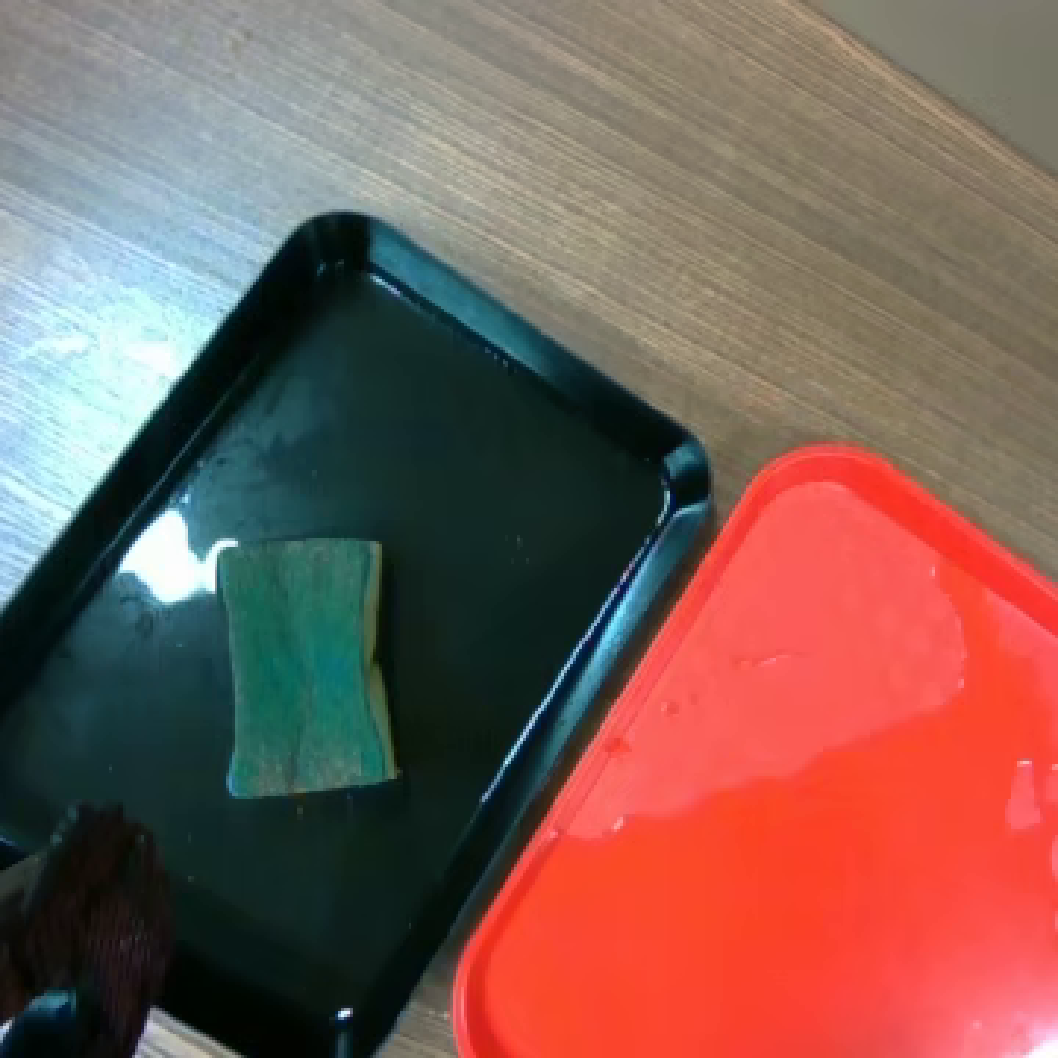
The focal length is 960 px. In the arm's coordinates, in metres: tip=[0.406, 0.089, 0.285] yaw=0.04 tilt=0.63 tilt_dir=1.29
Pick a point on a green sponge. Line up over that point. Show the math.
Green sponge: pixel (298, 586)
Where the gripper would land: (472, 713)
Error right in the image ≈ -0.065 m
Error up in the image ≈ 0.047 m
Image right, in the arm's axes = (cos(yaw), sin(yaw)) = (cos(0.04), sin(0.04)) = (0.999, 0.040)
Image up, in the arm's axes = (-sin(yaw), cos(yaw)) = (-0.040, 0.999)
Move = error right × image right + error up × image up = -0.065 × (0.999, 0.040) + 0.047 × (-0.040, 0.999) = (-0.067, 0.044) m
Target = tip + move = (0.406, 0.089) + (-0.067, 0.044) = (0.339, 0.133) m
Length of the move = √((-0.067)² + 0.044²) = 0.080 m
Already lined up (within 0.02 m)? 0.080 ≥ 0.02, so no
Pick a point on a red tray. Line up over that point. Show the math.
Red tray: pixel (806, 883)
Where the gripper would land: (472, 713)
Error right in the image ≈ 0.142 m
Error up in the image ≈ -0.072 m
Image right, in the arm's axes = (cos(yaw), sin(yaw)) = (cos(0.04), sin(0.04)) = (0.999, 0.040)
Image up, in the arm's axes = (-sin(yaw), cos(yaw)) = (-0.040, 0.999)
Move = error right × image right + error up × image up = 0.142 × (0.999, 0.040) + (-0.072) × (-0.040, 0.999) = (0.145, -0.066) m
Target = tip + move = (0.406, 0.089) + (0.145, -0.066) = (0.551, 0.023) m
Length of the move = √(0.145² + (-0.066)²) = 0.159 m
Already lined up (within 0.02 m)? 0.159 ≥ 0.02, so no
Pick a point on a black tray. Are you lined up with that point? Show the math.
Black tray: pixel (383, 415)
Where the gripper would land: (472, 713)
Error right in the image ≈ -0.038 m
Error up in the image ≈ 0.119 m
Image right, in the arm's axes = (cos(yaw), sin(yaw)) = (cos(0.04), sin(0.04)) = (0.999, 0.040)
Image up, in the arm's axes = (-sin(yaw), cos(yaw)) = (-0.040, 0.999)
Move = error right × image right + error up × image up = -0.038 × (0.999, 0.040) + 0.119 × (-0.040, 0.999) = (-0.043, 0.117) m
Target = tip + move = (0.406, 0.089) + (-0.043, 0.117) = (0.363, 0.206) m
Length of the move = √((-0.043)² + 0.117²) = 0.125 m
Lined up (within 0.02 m)? 0.125 ≥ 0.02, so no
